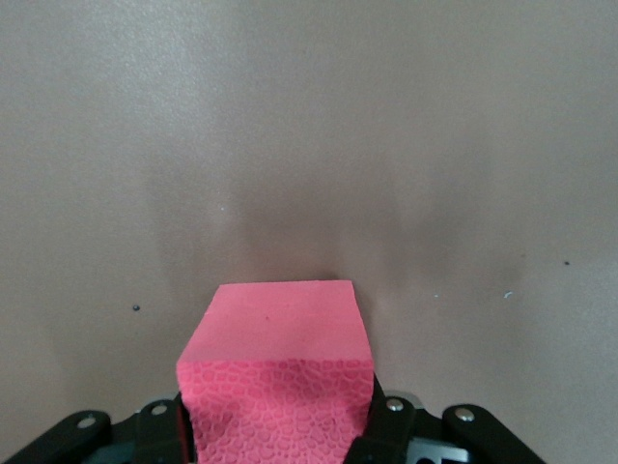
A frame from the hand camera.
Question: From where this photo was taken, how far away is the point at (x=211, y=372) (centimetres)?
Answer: 10.6cm or so.

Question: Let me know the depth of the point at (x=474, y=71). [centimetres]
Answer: I'd estimate 15.4cm.

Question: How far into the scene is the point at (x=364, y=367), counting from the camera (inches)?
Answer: About 4.2in from the camera.

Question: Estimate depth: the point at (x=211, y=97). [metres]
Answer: About 0.151m from the camera.

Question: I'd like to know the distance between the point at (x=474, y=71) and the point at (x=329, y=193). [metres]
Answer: approx 0.079m

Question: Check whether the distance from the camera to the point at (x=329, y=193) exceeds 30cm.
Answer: No

